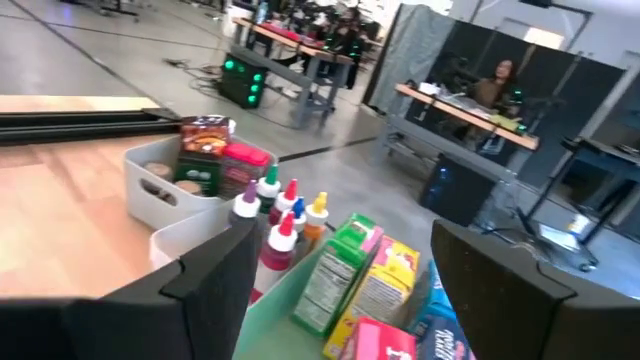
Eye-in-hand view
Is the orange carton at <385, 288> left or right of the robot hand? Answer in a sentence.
The side of the gripper that the orange carton at <385, 288> is on is the right.
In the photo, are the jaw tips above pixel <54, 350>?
Yes.
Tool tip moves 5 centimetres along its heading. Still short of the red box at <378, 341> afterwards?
yes
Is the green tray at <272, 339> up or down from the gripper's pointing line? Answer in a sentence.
In the gripper's own frame, the vertical direction toward the green tray at <272, 339> is down.
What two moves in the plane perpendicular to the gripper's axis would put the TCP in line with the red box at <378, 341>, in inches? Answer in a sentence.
The sideways and vertical offset from the gripper's axis to the red box at <378, 341> is 1.2 inches right and 5.0 inches down.
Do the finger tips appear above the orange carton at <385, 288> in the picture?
Yes.
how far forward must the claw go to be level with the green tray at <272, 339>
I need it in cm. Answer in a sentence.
Only counting the approach direction, the green tray at <272, 339> is forward of the fingertip plane by 15.8 centimetres.
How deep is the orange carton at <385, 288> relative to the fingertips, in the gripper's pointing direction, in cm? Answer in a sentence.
Along where the gripper points, the separation between its tips and the orange carton at <385, 288> is 13.6 centimetres.
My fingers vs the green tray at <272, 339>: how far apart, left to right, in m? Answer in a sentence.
Measured left/right from the fingertips, the green tray at <272, 339> sits 0.058 metres left.
